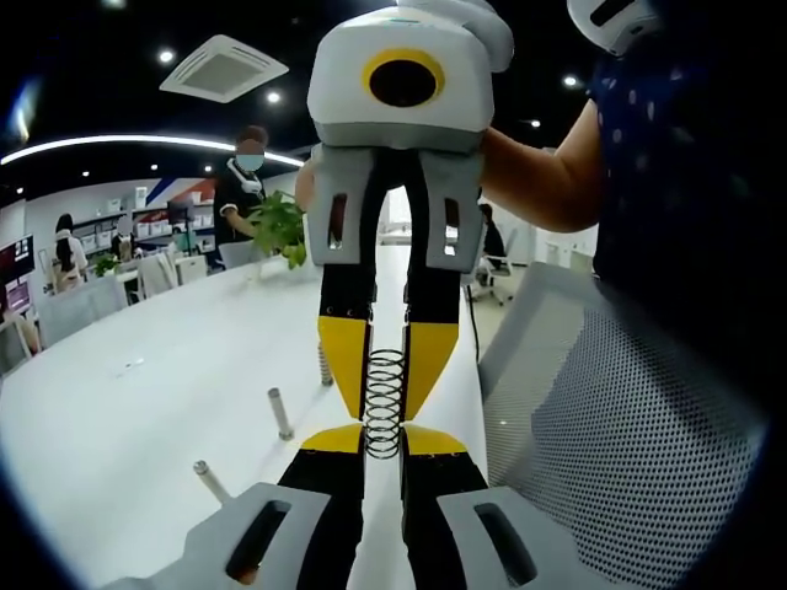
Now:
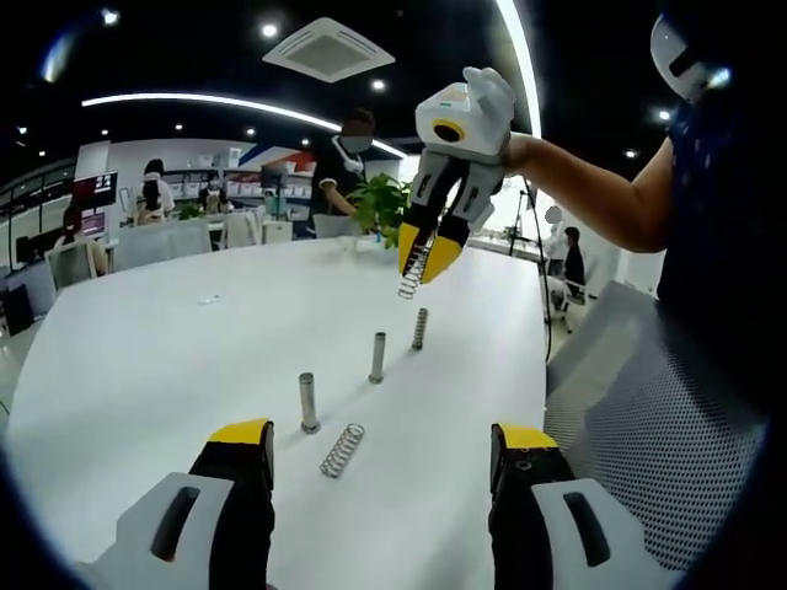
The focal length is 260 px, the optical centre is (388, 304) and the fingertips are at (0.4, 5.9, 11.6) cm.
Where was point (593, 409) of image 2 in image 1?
[539, 412]
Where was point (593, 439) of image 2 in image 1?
[543, 448]
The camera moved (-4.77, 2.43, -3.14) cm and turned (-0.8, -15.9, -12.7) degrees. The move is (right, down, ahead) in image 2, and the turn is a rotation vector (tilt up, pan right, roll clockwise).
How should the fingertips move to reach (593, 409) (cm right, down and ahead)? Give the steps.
Match in image 1: (539, 412)
Lens distortion: too large to triangulate
Depth ~ 19.2 cm
Right of the camera ~ 21.3 cm
Down from the camera ~ 10.9 cm
Offset = (right, down, depth) - fingertips = (21.3, 10.9, 19.2) - (0.4, 5.9, 11.6) = (20.9, 5.0, 7.6) cm
Between the fingers? no
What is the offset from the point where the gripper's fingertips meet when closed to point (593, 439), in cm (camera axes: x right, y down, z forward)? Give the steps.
Match in image 1: (543, 448)
Lens distortion: large, but it has little effect on this depth
With the camera's turn undone = (543, 448) rotated by (0.8, 15.9, 12.7) degrees = (613, 521)
Shift in y = 521 - 439 = 82 px
Pixels from centre = 521 - 304 = 217 px
Depth = (focal length * move down - pixels from centre * move ahead) / shift = (260 * 2.43 - 217 * (-3.14)) / 82 = (631.8 - (-681.38)) / 82 = 1313.18 / 82 = 16.0 cm
Right of the camera ~ 18.9 cm
Down from the camera ~ 12.5 cm
Offset = (right, down, depth) - fingertips = (18.9, 12.5, 16.0) - (0.4, 5.9, 11.6) = (18.5, 6.6, 4.4) cm
Between the fingers? no
